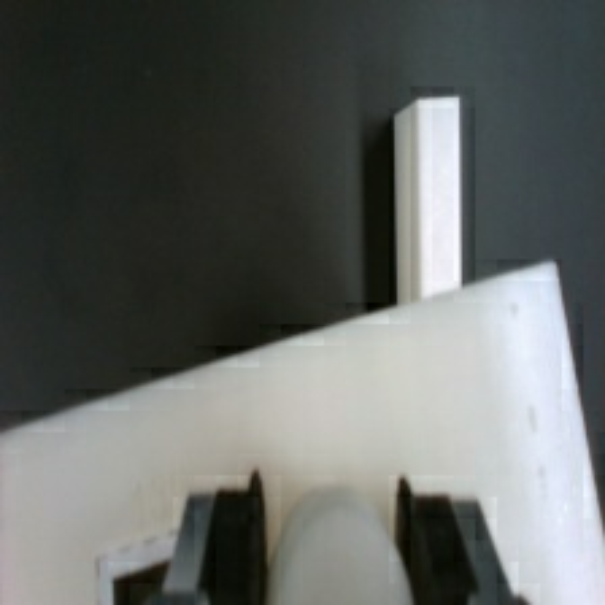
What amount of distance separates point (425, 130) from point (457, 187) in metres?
0.022

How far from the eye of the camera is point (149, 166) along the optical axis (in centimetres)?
20.6

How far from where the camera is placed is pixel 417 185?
0.200 m

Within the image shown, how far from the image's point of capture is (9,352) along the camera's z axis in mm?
200

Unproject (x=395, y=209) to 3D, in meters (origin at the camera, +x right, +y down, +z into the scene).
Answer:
(0.047, -0.026, 0.226)

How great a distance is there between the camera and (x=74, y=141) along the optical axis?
0.658ft

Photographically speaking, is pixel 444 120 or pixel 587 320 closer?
pixel 444 120

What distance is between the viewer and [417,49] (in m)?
0.225

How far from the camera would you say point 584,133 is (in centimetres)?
24.3

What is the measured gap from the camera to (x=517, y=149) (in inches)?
9.33

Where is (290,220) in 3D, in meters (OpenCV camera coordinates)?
(-0.008, -0.022, 0.218)

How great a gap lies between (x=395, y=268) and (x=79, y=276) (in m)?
0.158

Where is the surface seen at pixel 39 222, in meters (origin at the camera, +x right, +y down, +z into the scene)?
(-0.125, -0.020, 0.200)

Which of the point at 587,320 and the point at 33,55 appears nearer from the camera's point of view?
the point at 33,55

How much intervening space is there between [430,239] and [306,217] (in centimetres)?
6.2

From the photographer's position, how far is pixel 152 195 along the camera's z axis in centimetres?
20.7

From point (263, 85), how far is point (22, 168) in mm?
114

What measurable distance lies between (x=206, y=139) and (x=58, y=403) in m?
0.101

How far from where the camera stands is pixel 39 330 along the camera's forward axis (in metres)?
0.202

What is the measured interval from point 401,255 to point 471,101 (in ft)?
0.204

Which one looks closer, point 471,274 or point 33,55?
point 33,55
